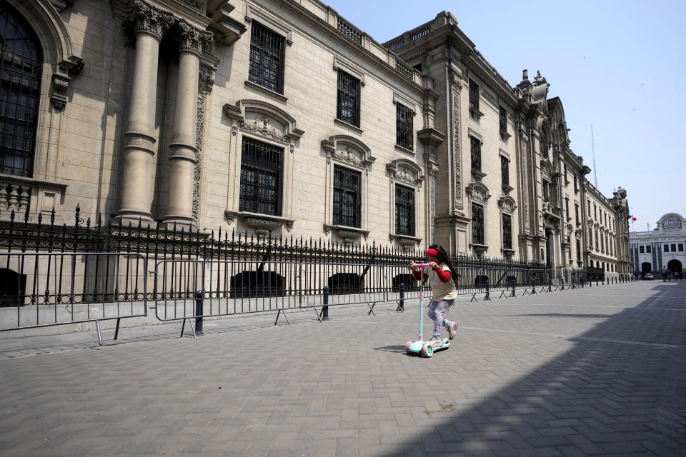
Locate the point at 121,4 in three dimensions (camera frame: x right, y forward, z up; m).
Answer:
(-5.78, 9.95, 5.85)

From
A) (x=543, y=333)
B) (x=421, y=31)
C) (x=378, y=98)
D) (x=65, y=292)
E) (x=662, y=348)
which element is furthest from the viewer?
(x=421, y=31)

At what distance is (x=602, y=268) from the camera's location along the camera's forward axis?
51.2 metres

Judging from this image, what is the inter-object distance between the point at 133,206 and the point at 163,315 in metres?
2.95

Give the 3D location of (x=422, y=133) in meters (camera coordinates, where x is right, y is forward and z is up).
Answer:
(4.21, 20.12, 5.01)

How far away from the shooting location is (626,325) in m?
7.88

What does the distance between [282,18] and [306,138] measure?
4569 millimetres

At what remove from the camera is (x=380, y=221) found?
57.0ft

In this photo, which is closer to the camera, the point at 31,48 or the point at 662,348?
the point at 662,348

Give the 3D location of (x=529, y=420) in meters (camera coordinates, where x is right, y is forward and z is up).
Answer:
(1.41, 2.87, -1.45)

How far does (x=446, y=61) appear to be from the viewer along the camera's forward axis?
21172 millimetres

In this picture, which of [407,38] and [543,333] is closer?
[543,333]

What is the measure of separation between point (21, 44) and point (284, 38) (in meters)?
8.17

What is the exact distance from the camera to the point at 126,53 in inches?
402

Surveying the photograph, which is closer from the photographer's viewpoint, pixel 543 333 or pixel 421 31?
pixel 543 333

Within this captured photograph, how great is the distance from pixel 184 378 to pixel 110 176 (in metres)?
7.68

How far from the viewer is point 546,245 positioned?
33.1m

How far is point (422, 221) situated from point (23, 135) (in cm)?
1609

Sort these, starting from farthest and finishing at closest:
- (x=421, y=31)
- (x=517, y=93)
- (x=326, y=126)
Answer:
1. (x=517, y=93)
2. (x=421, y=31)
3. (x=326, y=126)

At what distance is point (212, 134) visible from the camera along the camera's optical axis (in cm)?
1181

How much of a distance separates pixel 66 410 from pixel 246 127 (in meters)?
10.8

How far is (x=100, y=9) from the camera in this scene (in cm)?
998

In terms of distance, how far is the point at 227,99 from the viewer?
12.4 meters
